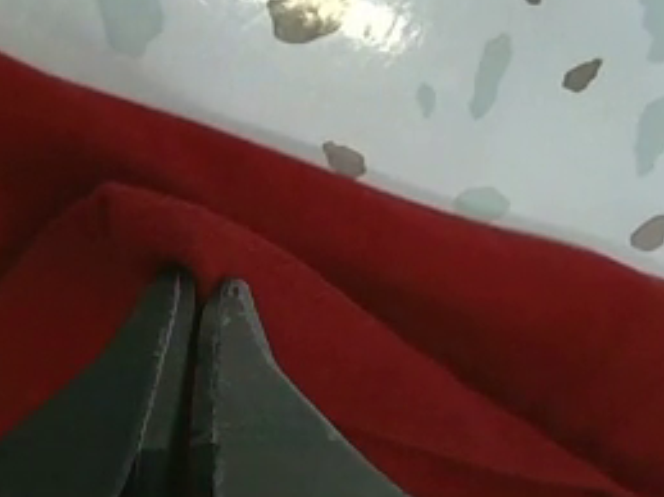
Point (526, 52) appears at a camera distance of 20.9 centimeters.
The camera is separated from point (296, 11) by 18.3 centimeters.
With point (170, 224) set to zero depth, point (593, 203) sits at 7.1 centimeters.
